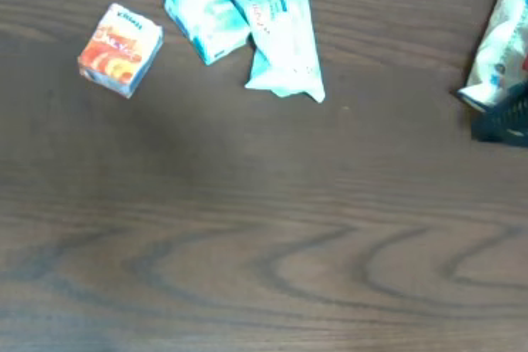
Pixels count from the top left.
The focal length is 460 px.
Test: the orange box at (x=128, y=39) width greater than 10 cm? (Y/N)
N.
